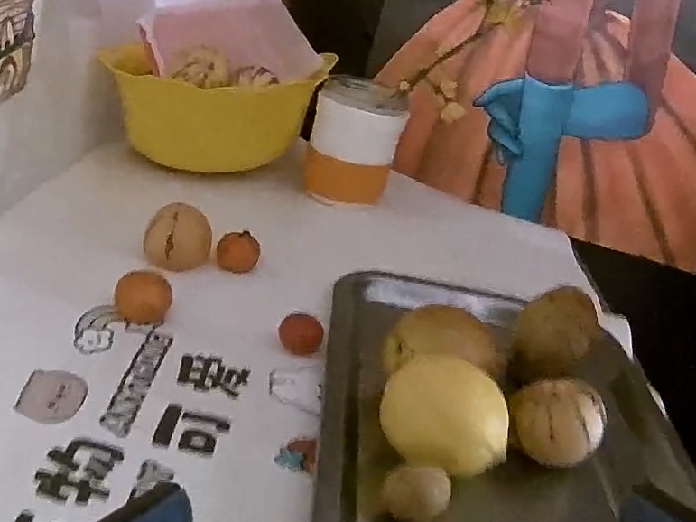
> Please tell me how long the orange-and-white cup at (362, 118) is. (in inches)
I'd guess 4.4 inches.
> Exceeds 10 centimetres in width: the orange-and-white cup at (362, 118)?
No.
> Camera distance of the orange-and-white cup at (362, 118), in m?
The camera is 0.545 metres from the orange-and-white cup at (362, 118).
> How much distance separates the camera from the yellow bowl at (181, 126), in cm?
Roughly 50.7 centimetres from the viewpoint.
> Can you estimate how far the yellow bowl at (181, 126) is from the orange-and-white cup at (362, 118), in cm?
Roughly 15.1 centimetres.
